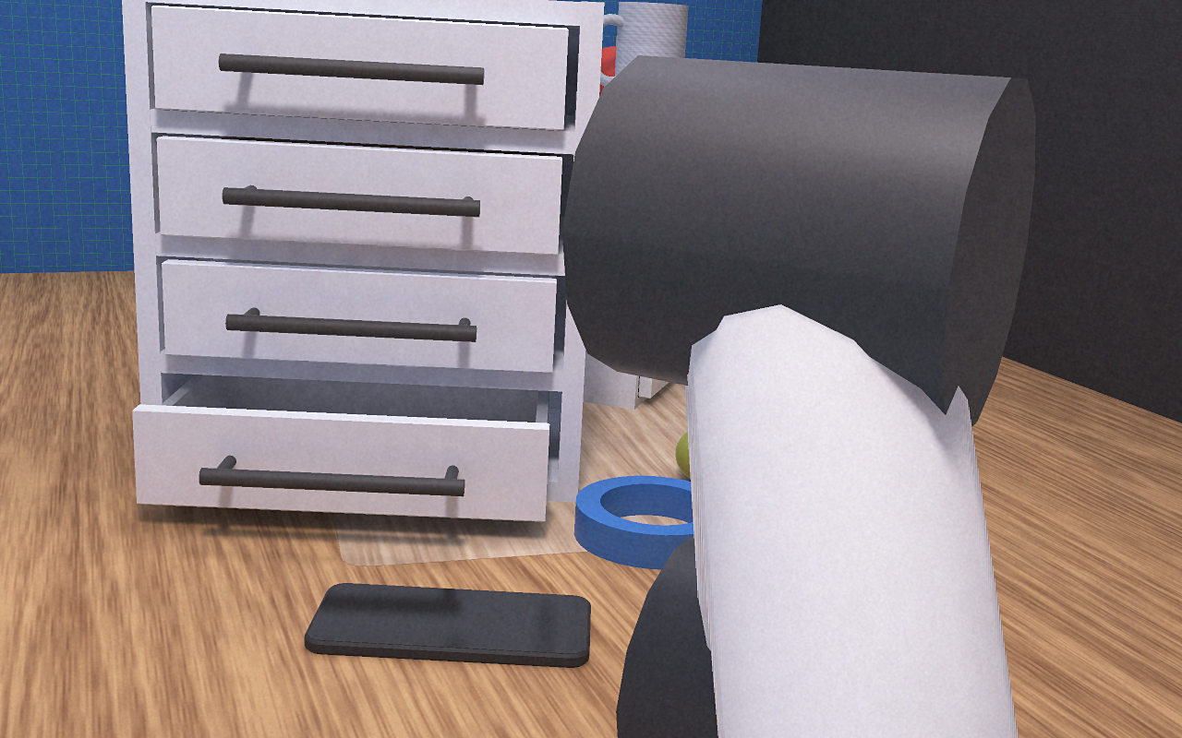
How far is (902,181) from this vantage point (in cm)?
26.7

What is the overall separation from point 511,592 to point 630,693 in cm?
33.9

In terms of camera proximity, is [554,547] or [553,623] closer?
[553,623]

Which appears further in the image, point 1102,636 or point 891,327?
point 1102,636

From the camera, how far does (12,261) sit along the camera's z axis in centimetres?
155.2

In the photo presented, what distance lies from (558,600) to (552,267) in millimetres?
244

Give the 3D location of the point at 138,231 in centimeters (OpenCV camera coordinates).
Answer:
(-31.1, -9.5, 83.0)

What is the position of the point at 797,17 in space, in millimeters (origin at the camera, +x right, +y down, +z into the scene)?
(301, -513, 1765)

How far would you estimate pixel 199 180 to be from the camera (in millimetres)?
811

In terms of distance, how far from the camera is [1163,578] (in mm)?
811

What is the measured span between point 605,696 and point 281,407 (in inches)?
17.87

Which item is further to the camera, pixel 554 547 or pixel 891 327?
pixel 554 547

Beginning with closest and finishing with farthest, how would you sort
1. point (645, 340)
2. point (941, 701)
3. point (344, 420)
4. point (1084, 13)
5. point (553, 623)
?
point (941, 701) < point (645, 340) < point (553, 623) < point (344, 420) < point (1084, 13)

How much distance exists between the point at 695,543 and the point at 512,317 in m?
0.480

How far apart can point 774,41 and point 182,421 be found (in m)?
1.290

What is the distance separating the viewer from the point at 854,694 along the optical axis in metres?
0.259

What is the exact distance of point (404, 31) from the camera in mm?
787

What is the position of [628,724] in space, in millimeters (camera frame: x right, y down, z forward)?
(12, 115, 390)

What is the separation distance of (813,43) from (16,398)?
46.05 inches

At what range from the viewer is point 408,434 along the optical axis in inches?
31.04

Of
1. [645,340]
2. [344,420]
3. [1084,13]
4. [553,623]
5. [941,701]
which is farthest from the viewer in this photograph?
[1084,13]

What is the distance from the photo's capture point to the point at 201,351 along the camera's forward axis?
84.2 cm

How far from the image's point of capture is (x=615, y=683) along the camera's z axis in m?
0.641
